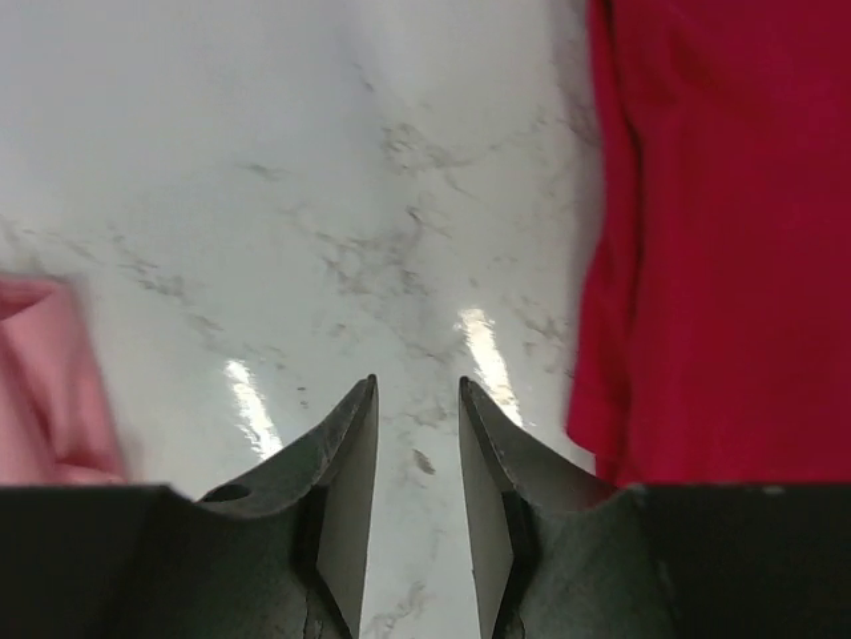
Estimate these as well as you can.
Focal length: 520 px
Does the end effector need a leftward or rightward shift to align with the pink cloth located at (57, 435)? -> Left.
